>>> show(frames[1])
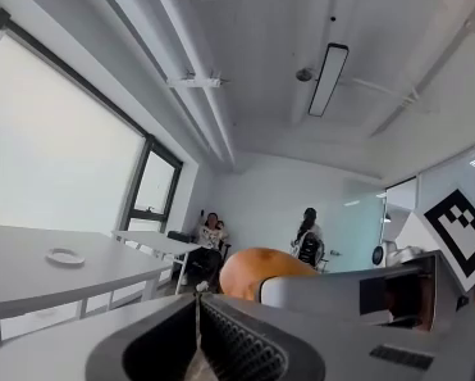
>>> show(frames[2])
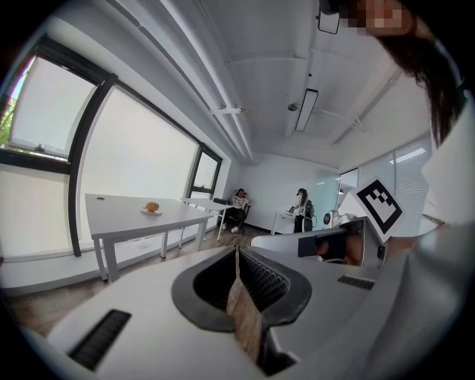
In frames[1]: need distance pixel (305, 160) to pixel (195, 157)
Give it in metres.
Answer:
~2.14m
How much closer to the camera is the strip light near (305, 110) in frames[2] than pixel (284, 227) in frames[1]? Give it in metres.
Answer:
2.30m
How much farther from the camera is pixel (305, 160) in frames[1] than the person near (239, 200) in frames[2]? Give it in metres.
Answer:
0.76m
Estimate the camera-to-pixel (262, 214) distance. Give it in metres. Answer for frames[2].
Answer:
~3.00m
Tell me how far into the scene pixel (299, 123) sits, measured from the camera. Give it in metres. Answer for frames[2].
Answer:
~1.38m
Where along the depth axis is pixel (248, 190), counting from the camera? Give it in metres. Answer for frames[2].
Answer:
~3.22m
